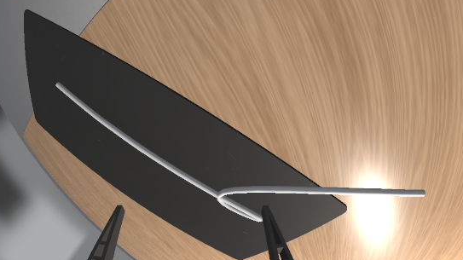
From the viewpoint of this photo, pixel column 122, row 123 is 7.9 inches away.
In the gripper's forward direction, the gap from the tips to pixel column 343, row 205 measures 1.1 inches.
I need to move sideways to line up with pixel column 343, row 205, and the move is 5.3 inches right.
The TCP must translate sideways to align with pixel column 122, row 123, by 3.0 inches left.
